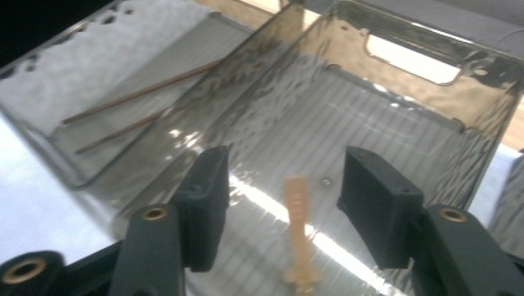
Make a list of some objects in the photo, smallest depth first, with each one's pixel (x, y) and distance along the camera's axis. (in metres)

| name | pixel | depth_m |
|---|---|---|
| wooden stick | [304, 274] | 0.199 |
| clear plastic bin | [288, 100] | 0.267 |
| wooden stick | [150, 119] | 0.284 |
| wooden stick | [205, 68] | 0.311 |

